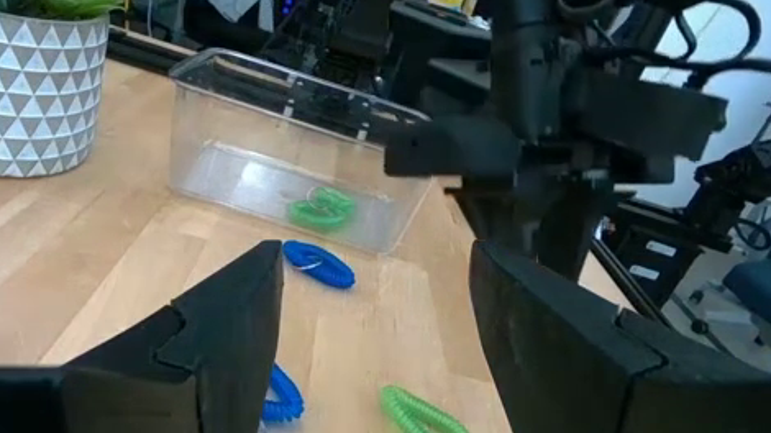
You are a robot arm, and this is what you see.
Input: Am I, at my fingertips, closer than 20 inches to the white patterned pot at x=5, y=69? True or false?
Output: True.
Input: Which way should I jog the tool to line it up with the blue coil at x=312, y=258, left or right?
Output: Relative to the gripper, the blue coil at x=312, y=258 is on the left.
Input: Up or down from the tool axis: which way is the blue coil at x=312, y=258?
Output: In the gripper frame, the vertical direction toward the blue coil at x=312, y=258 is down.
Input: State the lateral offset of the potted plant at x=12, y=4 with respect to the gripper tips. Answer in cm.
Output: Measured left/right from the fingertips, the potted plant at x=12, y=4 sits 23.0 centimetres to the left.
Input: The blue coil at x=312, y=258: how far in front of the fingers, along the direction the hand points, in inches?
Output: The fingertips would draw even with the blue coil at x=312, y=258 after a forward move of 10.8 inches.
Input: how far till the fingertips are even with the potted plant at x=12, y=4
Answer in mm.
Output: The forward offset of the potted plant at x=12, y=4 from the gripper's fingertips along the approach axis is 280 millimetres.
